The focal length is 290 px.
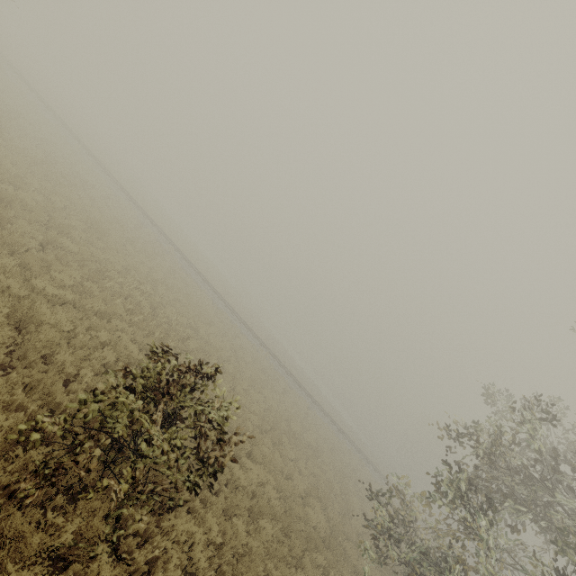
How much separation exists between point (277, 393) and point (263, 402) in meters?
3.77

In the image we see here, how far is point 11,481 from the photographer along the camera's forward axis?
166 inches

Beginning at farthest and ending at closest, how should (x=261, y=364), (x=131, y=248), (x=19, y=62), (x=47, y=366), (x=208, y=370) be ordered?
1. (x=19, y=62)
2. (x=261, y=364)
3. (x=131, y=248)
4. (x=47, y=366)
5. (x=208, y=370)

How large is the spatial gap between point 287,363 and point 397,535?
1172 inches

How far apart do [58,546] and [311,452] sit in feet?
49.7

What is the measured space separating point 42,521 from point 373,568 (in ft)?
49.4

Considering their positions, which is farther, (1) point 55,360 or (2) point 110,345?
(2) point 110,345

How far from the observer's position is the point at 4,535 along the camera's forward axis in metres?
3.76

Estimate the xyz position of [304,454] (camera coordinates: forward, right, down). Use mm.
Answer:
(17094, 988, 9856)

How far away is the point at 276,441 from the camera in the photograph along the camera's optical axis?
14.8 metres

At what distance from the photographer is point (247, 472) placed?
978 centimetres

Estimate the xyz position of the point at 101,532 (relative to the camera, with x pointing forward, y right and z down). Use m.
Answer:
(4.71, -3.06, 4.00)

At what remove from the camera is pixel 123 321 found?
1064 cm

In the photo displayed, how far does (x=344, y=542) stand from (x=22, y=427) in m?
13.5

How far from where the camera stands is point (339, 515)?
1547 cm

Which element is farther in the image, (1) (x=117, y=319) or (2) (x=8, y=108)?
(2) (x=8, y=108)

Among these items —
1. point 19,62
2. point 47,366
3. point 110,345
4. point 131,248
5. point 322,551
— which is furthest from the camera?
point 19,62

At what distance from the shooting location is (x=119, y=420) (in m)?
4.57

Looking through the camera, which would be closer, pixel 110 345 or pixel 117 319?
pixel 110 345

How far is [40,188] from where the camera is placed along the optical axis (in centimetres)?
1318

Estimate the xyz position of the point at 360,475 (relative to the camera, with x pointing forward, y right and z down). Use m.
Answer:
(26.16, 6.58, 17.04)

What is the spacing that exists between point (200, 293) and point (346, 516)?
1869cm

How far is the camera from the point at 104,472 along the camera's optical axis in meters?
5.89
